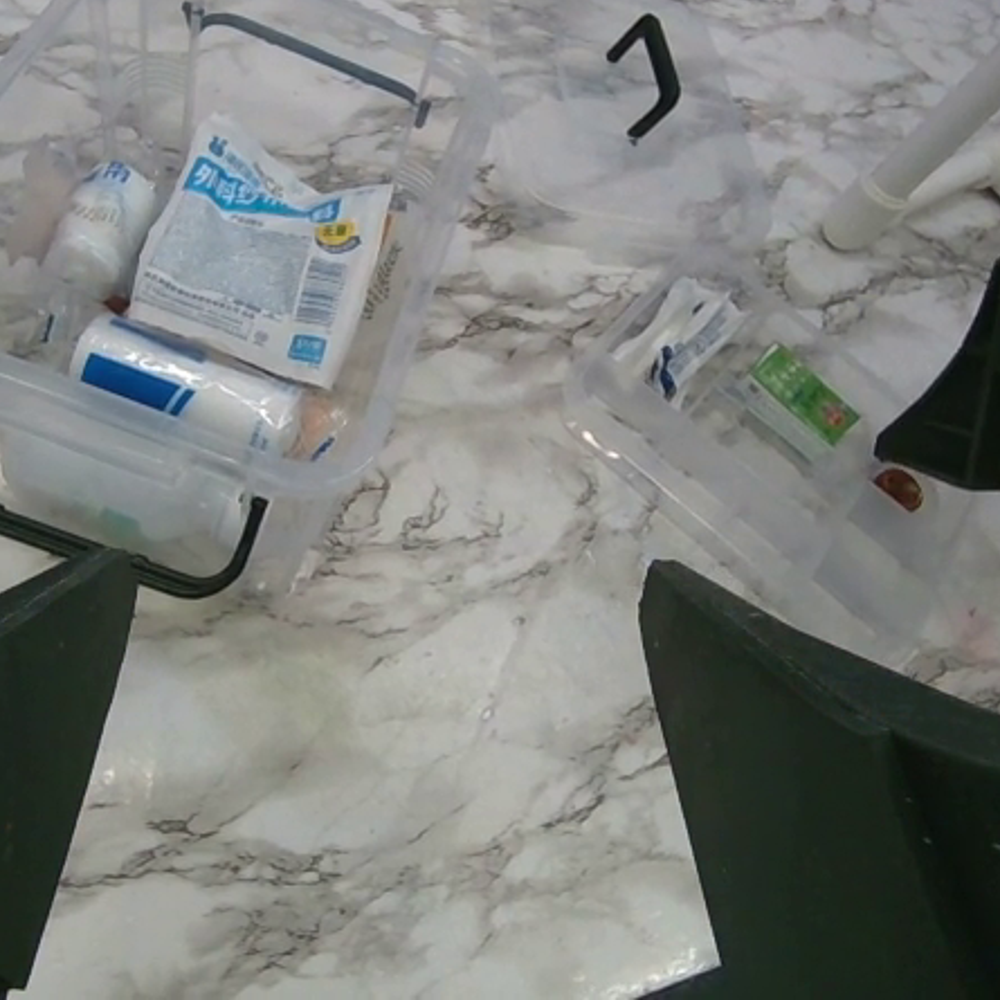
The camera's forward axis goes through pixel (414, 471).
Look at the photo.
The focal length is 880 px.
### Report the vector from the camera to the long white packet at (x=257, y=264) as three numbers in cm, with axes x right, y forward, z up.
(-6.6, 36.7, 8.6)

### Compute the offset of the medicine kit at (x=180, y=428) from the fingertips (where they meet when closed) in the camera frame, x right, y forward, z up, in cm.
(-6.1, 10.3, 3.1)

